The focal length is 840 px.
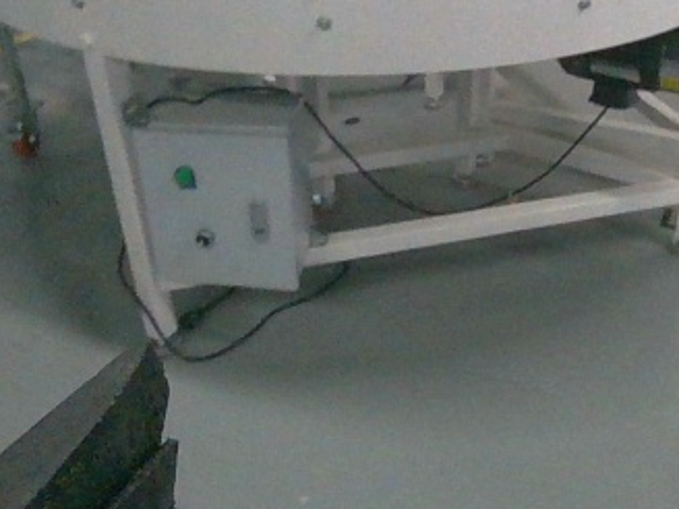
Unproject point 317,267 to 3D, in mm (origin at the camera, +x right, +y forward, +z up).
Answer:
(-45, 1880, -27)

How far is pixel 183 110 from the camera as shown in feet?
4.742

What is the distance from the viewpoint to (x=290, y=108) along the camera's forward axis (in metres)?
1.417

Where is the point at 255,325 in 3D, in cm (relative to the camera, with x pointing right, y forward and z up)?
(-16.5, 174.0, -14.0)

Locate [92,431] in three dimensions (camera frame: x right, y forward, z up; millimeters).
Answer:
(-24, 89, -17)

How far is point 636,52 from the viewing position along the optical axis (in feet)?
4.858

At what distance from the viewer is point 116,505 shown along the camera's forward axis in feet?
0.307

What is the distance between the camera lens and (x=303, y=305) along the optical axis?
1.784 m

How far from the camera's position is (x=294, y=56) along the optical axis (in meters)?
1.208

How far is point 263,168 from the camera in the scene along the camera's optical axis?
1405 mm

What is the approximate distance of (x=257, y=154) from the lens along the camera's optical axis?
4.565 feet

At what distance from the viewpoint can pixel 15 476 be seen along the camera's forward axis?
80mm
